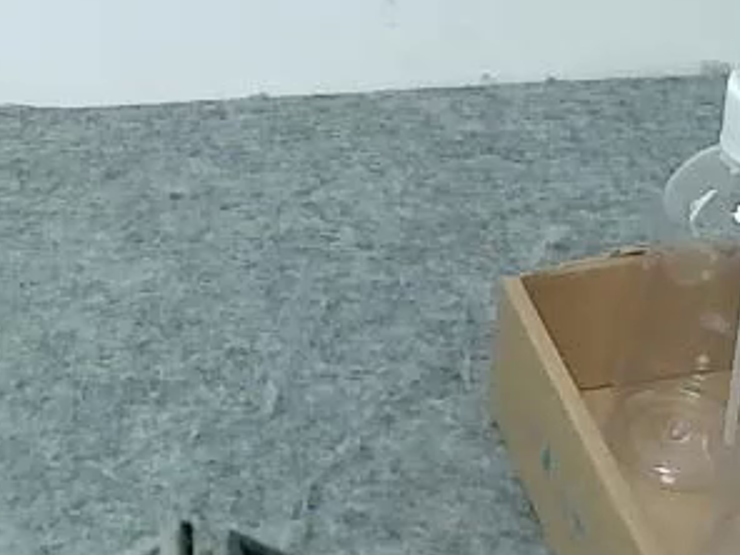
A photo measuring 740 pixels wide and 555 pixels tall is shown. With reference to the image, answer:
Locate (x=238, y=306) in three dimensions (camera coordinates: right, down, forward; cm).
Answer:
(-4.6, 1.0, 39.1)

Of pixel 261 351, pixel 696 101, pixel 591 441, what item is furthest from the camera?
pixel 696 101

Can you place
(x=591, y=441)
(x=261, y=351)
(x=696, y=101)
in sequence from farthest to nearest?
(x=696, y=101), (x=261, y=351), (x=591, y=441)

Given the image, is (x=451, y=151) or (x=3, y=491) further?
(x=451, y=151)

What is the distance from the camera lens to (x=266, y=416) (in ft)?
1.142

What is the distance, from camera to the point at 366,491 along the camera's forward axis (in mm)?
324

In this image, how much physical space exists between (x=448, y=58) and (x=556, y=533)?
267 millimetres

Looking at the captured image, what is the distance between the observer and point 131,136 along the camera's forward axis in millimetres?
479

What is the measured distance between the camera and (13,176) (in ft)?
1.489

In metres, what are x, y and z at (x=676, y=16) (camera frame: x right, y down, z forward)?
(0.132, -0.112, 0.508)

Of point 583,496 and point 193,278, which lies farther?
point 193,278

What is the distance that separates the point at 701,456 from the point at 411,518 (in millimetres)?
87

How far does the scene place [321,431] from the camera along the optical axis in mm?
343

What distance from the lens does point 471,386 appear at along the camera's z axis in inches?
14.16

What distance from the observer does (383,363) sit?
368 millimetres

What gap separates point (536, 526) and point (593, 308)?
0.065m

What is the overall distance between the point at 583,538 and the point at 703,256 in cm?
7.5

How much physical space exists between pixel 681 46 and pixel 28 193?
29.0 cm

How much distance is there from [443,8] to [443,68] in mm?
27

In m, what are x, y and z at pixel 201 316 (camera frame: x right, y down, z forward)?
(-0.058, 0.013, 0.387)

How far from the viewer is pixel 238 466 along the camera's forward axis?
33.2 centimetres

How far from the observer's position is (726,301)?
29.3 centimetres
